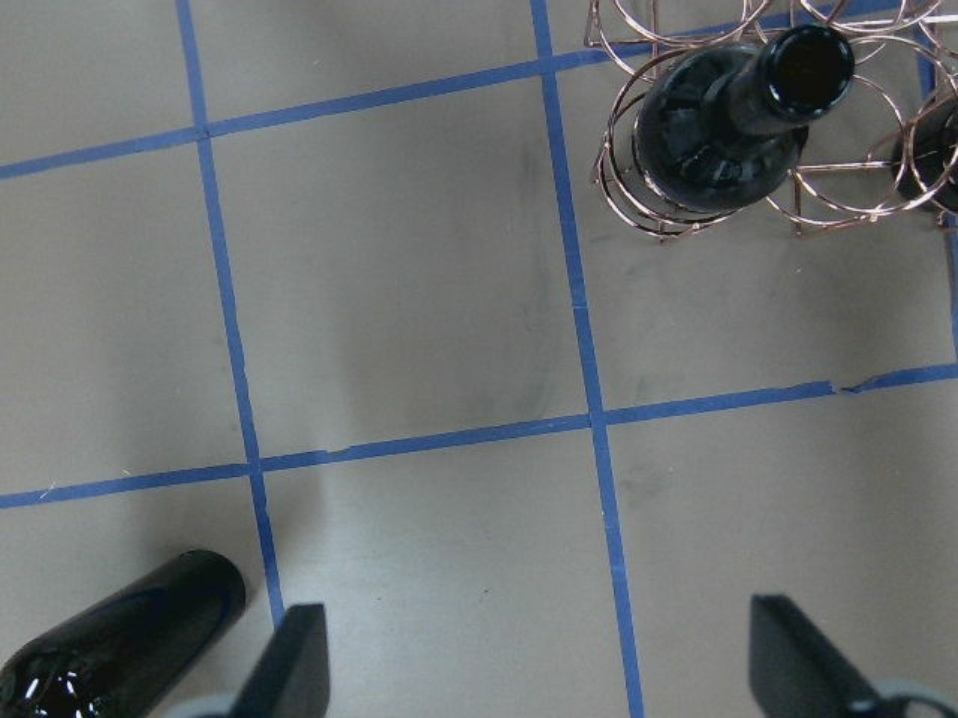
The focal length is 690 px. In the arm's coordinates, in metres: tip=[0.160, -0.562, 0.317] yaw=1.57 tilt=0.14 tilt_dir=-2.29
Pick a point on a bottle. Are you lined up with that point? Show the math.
Bottle: pixel (720, 135)
Going straight down, the gripper lands at: (551, 443)
Gap right in the image ~ 0.071 m
Gap up in the image ~ 0.144 m
Image right, in the arm's axes = (cos(yaw), sin(yaw)) = (cos(1.57), sin(1.57)) = (0.001, 1.000)
Image up, in the arm's axes = (-sin(yaw), cos(yaw)) = (-1.000, 0.001)
Move = gap right * image right + gap up * image up = 0.071 * (0.001, 1.000) + 0.144 * (-1.000, 0.001) = (-0.144, 0.071) m
New position = tip + move = (0.160, -0.562) + (-0.144, 0.071) = (0.016, -0.491) m
Distance to move = sqrt((-0.144)**2 + 0.071**2) = 0.161 m
Lined up (within 0.02 m)? 0.161 >= 0.02, so no
